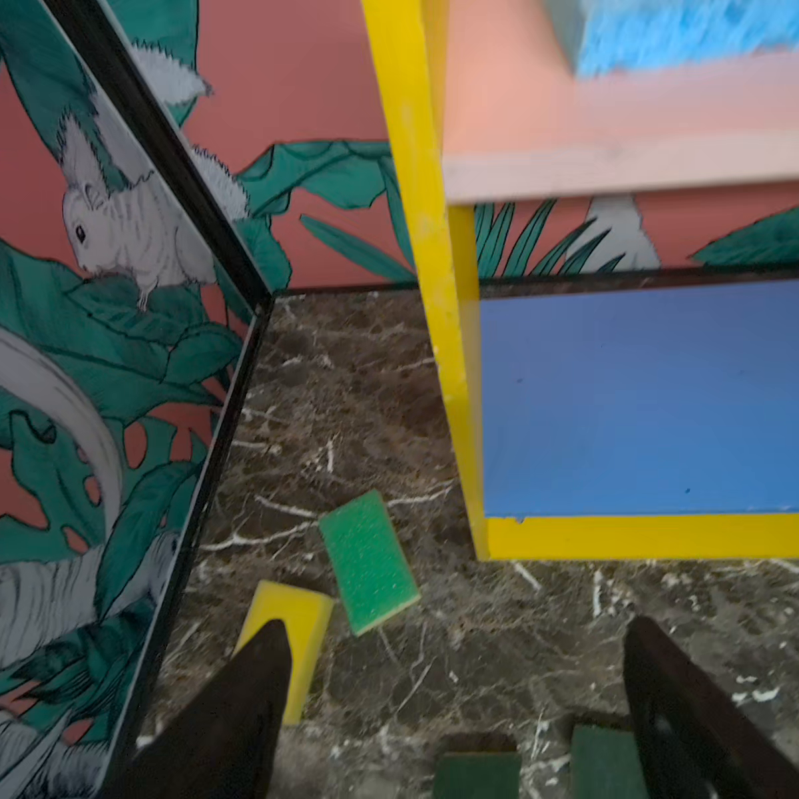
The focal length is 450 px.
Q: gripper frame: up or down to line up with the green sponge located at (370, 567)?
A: Move down.
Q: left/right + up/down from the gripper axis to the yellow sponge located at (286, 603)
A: Move 15.5cm to the left and 27.8cm down.
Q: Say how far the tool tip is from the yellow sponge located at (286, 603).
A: 39.7cm, roughly.
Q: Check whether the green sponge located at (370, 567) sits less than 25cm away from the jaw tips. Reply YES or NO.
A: NO
